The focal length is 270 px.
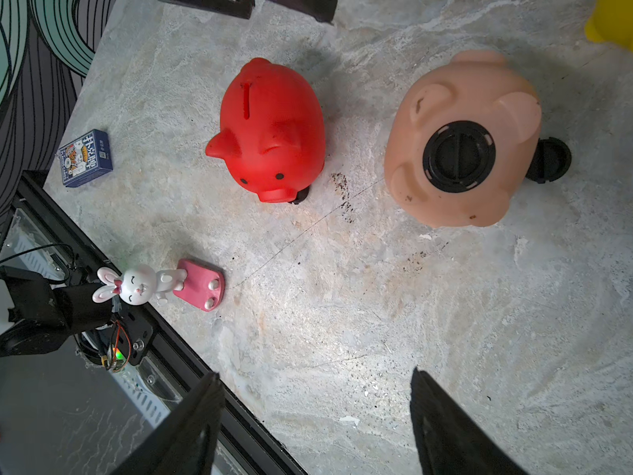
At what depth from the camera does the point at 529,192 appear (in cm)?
25.3

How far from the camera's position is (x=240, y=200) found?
338 mm

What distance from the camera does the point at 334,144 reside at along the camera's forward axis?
305 mm

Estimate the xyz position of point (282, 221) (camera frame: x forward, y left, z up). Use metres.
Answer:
(0.322, 0.041, 0.018)

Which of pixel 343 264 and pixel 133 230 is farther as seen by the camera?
pixel 133 230

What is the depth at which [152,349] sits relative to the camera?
0.386 metres

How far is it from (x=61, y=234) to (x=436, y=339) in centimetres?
58.6

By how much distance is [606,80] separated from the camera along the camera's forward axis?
0.781ft

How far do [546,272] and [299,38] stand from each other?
1.148ft

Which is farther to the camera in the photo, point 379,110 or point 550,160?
point 379,110

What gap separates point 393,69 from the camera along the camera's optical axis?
0.288 meters

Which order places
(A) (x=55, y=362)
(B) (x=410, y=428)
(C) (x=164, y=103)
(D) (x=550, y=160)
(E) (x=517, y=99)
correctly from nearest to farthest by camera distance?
(E) (x=517, y=99)
(D) (x=550, y=160)
(B) (x=410, y=428)
(C) (x=164, y=103)
(A) (x=55, y=362)

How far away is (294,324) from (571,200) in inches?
11.55

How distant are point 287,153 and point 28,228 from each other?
560mm

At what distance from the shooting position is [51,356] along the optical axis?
0.451m

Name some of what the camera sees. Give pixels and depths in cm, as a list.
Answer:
- black plug [459, 157]: 18.3 cm
- peach-pink pig [459, 103]: 17.5 cm
- red piggy bank [271, 127]: 22.2 cm
- loose black cap [546, 161]: 24.2 cm

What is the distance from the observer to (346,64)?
303 millimetres

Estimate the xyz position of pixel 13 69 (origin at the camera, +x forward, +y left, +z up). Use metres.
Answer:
(0.415, 0.492, 0.253)
